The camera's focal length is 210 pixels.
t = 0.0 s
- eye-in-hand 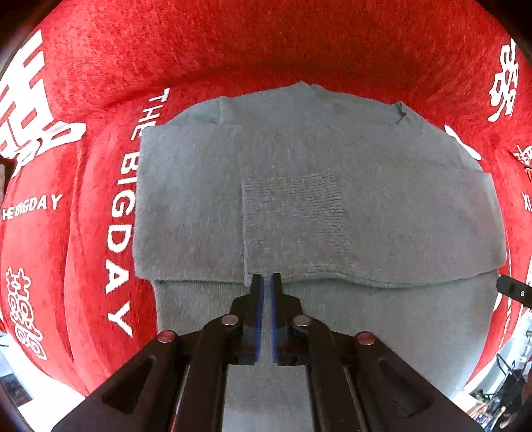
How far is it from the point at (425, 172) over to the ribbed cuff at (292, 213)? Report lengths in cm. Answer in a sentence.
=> The point at (425, 172) and the ribbed cuff at (292, 213) sit about 16.9cm from each other.
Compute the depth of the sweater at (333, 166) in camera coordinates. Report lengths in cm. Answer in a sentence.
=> Looking through the camera, the sweater at (333, 166) is about 17.5cm away.
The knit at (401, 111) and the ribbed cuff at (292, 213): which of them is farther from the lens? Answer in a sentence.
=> Between the knit at (401, 111) and the ribbed cuff at (292, 213), the object deeper in the scene is the knit.
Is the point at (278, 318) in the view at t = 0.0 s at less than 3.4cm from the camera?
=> no
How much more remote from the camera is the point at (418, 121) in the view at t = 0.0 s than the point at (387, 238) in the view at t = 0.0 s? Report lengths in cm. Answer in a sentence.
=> The extra depth of the point at (418, 121) in the view at t = 0.0 s over the point at (387, 238) in the view at t = 0.0 s is 5.5cm.
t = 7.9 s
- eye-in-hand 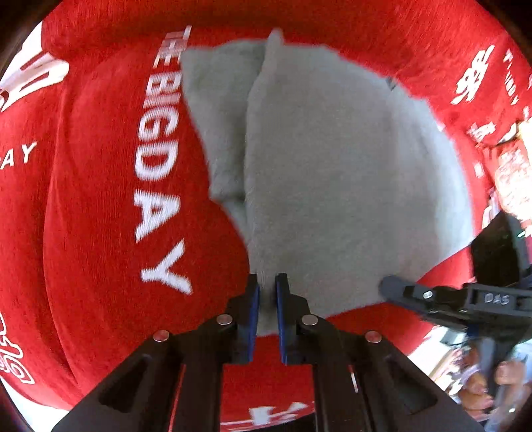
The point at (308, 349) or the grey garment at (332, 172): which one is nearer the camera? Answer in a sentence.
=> Looking at the point at (308, 349) and the grey garment at (332, 172), the camera sits closer to the point at (308, 349).
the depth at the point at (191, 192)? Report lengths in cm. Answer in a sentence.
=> From the look of it, the point at (191, 192) is 13.5cm from the camera.
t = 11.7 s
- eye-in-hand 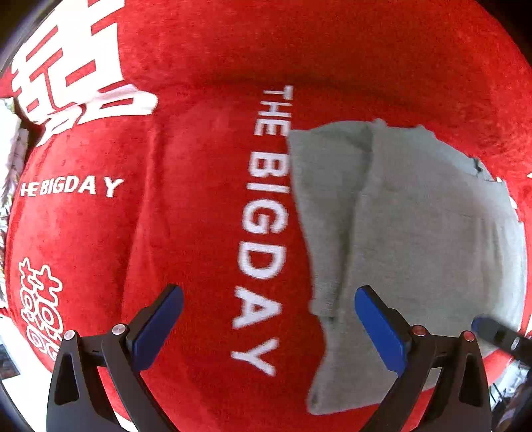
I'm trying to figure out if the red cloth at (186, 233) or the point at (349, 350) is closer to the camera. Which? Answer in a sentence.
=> Comparing the red cloth at (186, 233) and the point at (349, 350), the smaller distance from the camera belongs to the point at (349, 350).
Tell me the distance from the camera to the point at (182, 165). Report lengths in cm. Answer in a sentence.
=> From the lens, the point at (182, 165) is about 19.5cm away.
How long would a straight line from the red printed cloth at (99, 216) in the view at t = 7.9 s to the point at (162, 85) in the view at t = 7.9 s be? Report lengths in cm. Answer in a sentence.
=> The Euclidean distance from the red printed cloth at (99, 216) in the view at t = 7.9 s to the point at (162, 85) in the view at t = 7.9 s measures 12.6cm.
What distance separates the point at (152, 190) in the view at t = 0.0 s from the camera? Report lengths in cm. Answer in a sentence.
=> From the lens, the point at (152, 190) in the view at t = 0.0 s is about 16.6cm away.
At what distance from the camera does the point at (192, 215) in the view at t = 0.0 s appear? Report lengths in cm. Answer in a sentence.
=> From where the picture was taken, the point at (192, 215) in the view at t = 0.0 s is about 15.9cm away.
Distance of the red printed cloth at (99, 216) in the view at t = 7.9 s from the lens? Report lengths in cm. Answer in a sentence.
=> Looking through the camera, the red printed cloth at (99, 216) in the view at t = 7.9 s is about 11.6cm away.
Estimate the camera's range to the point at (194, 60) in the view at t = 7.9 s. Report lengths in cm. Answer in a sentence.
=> From where the picture was taken, the point at (194, 60) in the view at t = 7.9 s is about 14.1cm away.
